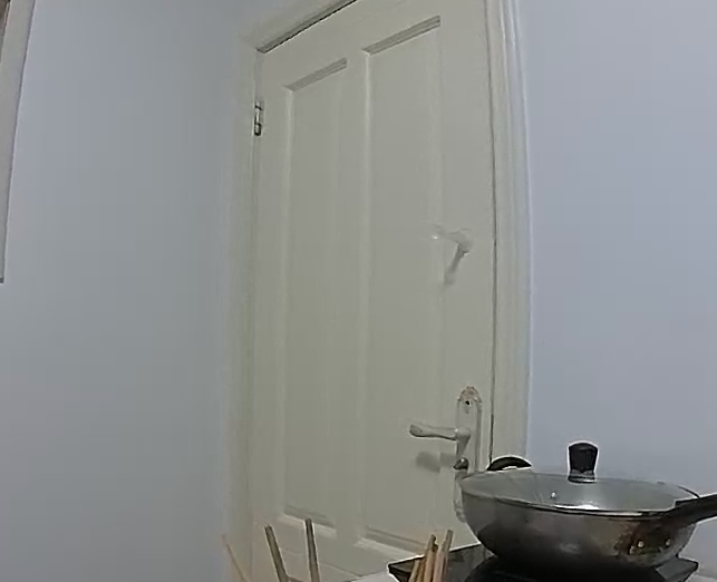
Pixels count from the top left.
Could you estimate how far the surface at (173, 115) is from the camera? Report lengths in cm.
191.4 cm
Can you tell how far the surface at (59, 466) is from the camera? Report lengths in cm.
160.0 cm
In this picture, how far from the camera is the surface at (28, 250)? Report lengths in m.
1.615 m
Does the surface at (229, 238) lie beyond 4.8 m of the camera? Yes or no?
no
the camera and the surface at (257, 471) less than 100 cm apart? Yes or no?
no
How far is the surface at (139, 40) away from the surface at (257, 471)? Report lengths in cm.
129.6 cm
